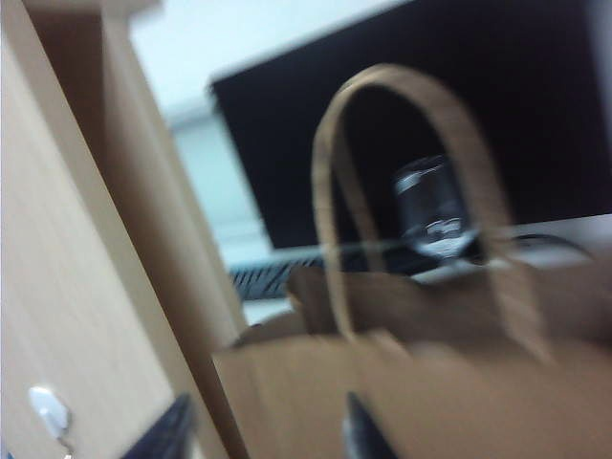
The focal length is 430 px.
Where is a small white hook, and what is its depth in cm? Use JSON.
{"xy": [47, 409], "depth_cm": 27.2}
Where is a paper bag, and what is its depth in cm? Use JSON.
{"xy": [429, 391], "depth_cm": 18.7}
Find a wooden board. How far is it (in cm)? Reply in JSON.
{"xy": [57, 269], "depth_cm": 21.4}
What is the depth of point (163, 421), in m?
0.09
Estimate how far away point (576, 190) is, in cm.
53.5
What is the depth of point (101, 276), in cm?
20.4
